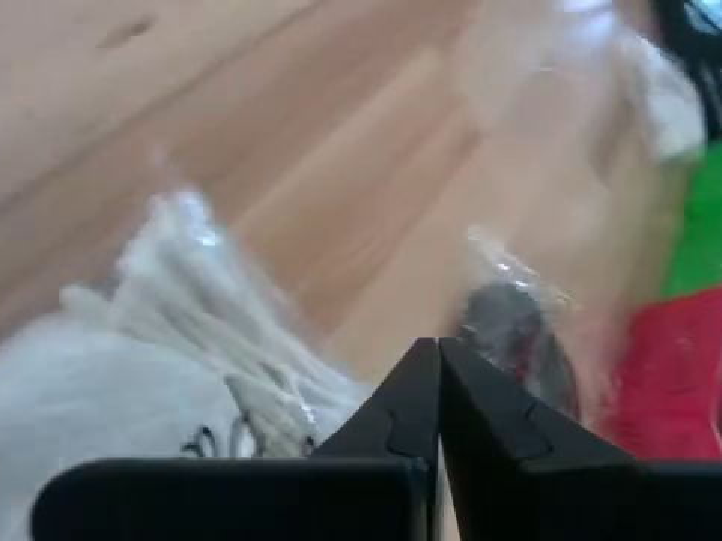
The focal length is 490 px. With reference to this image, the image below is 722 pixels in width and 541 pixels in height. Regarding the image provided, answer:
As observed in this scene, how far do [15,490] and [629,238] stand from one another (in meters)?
0.31

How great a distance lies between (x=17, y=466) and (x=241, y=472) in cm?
8.5

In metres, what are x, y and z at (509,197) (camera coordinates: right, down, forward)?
(0.066, -0.033, 0.214)

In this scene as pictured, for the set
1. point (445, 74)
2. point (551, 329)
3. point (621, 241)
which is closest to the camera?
point (445, 74)

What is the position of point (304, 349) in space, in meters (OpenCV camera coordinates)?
(-0.016, 0.022, 0.140)

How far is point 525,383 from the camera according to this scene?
0.19 m

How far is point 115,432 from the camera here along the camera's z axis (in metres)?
0.10

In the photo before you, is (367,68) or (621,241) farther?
(621,241)

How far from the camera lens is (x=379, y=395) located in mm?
75

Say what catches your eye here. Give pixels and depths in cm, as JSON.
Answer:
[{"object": "swabs", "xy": [185, 346], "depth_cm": 11.5}]

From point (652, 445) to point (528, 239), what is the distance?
0.12 meters

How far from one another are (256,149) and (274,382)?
0.06 metres

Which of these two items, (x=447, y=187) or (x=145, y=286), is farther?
(x=447, y=187)

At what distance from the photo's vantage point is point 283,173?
14.2 cm

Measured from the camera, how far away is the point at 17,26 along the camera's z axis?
0.11m

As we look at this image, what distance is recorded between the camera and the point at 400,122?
0.18m

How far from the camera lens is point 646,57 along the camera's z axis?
33.1cm

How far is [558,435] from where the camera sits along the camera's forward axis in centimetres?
6.1
